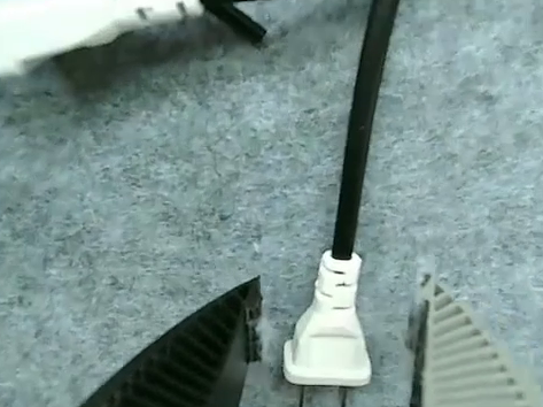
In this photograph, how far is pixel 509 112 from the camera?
0.404 feet

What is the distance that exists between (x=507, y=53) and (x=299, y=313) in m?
0.085

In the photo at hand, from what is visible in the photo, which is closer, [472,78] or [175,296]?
[472,78]

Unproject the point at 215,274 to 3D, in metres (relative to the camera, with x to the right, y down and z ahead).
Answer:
(-0.015, 0.019, 0.140)

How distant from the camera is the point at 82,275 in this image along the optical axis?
0.453ft

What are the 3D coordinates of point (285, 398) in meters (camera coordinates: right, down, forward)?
(0.004, 0.061, 0.160)

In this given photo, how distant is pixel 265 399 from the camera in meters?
0.160

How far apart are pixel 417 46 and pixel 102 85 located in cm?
7.0

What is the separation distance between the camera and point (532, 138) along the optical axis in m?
0.126

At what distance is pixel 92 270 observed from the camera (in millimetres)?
138

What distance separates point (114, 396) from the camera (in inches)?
3.43

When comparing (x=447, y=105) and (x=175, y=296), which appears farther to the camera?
(x=175, y=296)

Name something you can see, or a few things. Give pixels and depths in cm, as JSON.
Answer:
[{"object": "plug", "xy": [328, 340], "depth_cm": 13.9}, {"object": "carpet", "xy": [94, 174], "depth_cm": 12.6}]

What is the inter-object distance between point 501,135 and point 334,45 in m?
0.047

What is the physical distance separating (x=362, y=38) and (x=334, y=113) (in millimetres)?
17

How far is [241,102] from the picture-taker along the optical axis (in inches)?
4.74

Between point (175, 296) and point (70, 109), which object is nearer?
point (70, 109)

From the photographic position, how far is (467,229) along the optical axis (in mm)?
136
